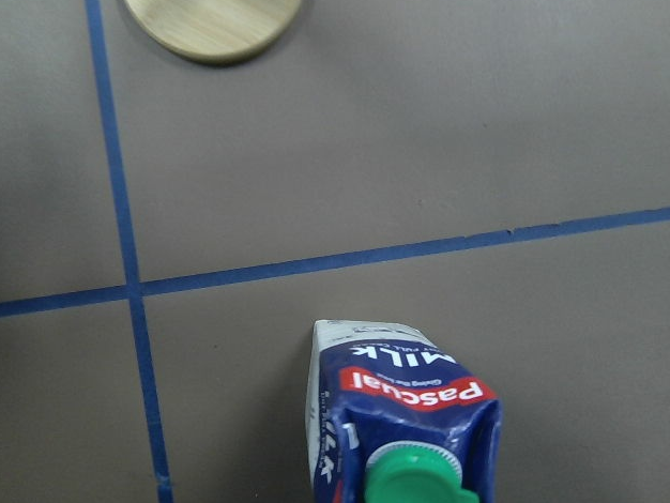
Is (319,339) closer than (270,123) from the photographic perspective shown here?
Yes

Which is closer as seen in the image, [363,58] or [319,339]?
[319,339]

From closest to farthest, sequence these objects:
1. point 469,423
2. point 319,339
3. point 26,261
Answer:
point 469,423, point 319,339, point 26,261

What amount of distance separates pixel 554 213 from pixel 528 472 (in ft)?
0.603

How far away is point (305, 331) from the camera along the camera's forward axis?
0.346m

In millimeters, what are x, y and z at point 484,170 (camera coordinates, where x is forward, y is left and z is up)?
(348, -104, 57)

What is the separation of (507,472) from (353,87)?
0.291 meters

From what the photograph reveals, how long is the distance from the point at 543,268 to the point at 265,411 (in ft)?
0.716

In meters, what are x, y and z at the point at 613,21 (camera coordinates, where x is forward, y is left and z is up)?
(0.350, -0.197, 0.163)

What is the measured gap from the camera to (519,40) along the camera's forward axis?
0.349 metres

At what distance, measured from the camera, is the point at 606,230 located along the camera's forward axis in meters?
0.351

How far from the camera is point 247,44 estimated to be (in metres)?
0.336

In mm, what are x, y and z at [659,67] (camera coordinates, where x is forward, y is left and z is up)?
(351, -231, 131)

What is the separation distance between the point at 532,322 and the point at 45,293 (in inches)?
13.30

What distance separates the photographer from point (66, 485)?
342mm

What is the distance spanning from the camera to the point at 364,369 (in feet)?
0.640

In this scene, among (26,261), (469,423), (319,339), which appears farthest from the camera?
(26,261)

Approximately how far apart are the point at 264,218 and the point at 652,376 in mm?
296

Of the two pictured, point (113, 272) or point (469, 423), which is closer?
point (469, 423)

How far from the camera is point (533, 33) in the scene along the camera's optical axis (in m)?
0.349

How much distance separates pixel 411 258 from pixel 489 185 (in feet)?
0.246

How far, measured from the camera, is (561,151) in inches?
13.76

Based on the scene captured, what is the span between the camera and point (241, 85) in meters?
0.344
